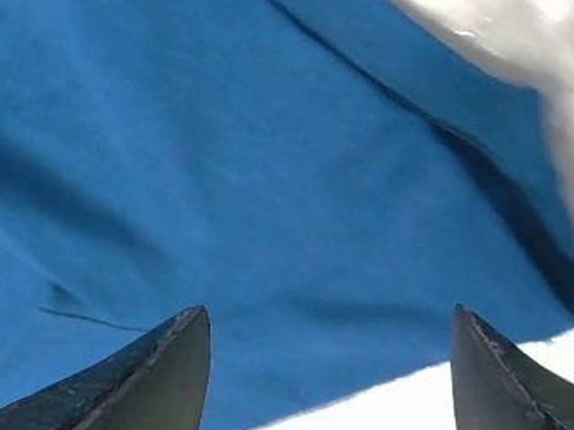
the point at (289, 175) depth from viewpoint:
23.0 cm
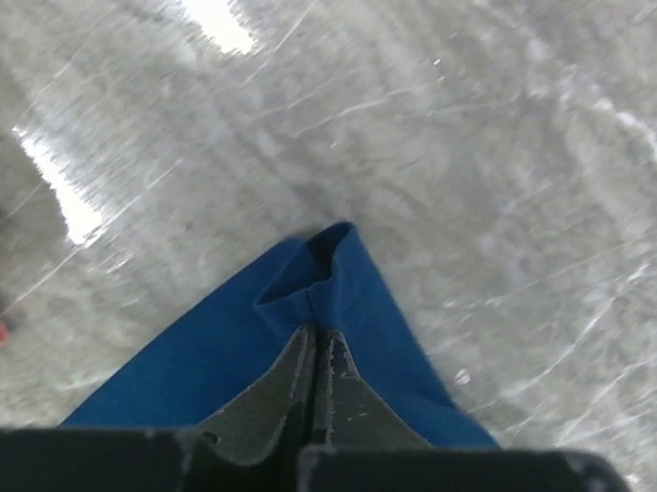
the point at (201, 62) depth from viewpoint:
17.8 cm
